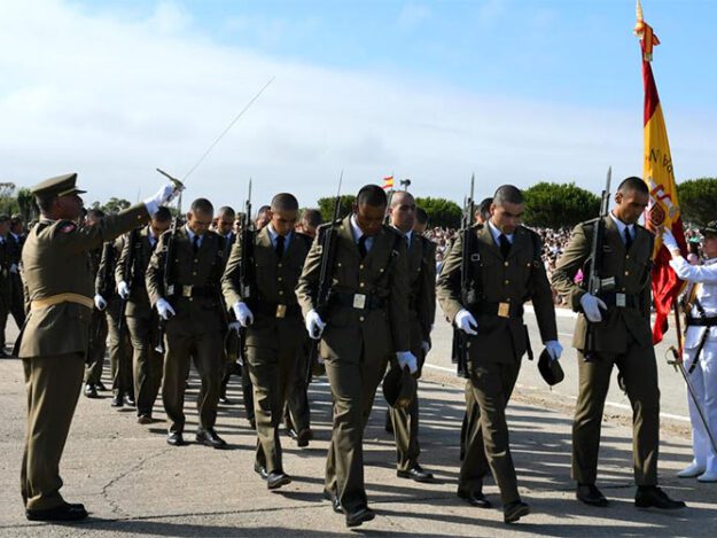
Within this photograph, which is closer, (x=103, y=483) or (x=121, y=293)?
(x=103, y=483)

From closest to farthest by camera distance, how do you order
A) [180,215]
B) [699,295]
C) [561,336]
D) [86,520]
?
[86,520] < [699,295] < [180,215] < [561,336]

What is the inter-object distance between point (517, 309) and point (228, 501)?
7.87ft

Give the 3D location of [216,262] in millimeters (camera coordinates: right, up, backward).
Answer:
(-1331, 64, -9026)

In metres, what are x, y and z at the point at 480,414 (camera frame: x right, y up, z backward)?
(0.84, -1.00, -6.59)

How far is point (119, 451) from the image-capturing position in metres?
8.26

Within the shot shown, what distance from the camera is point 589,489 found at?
6.73m

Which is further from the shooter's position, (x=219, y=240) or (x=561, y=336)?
(x=561, y=336)

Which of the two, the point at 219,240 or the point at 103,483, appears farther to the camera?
the point at 219,240

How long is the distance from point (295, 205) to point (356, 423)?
2278mm

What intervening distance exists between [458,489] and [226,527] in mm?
1766

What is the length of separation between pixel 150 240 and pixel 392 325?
14.9ft

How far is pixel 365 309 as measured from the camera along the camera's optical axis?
21.1 feet

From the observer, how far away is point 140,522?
6042 mm

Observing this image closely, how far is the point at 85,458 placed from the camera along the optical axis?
795 cm

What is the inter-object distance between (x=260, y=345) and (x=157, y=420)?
2.85 meters

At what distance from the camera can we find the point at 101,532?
581 cm

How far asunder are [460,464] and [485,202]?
9.39ft

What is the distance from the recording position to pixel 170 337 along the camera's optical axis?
8815mm

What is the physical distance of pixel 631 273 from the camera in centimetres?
691

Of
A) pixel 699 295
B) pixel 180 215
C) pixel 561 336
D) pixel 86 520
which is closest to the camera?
pixel 86 520

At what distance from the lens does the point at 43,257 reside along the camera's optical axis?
633 centimetres

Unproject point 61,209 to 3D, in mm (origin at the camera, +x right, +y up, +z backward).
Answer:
(-1974, 396, -6428)
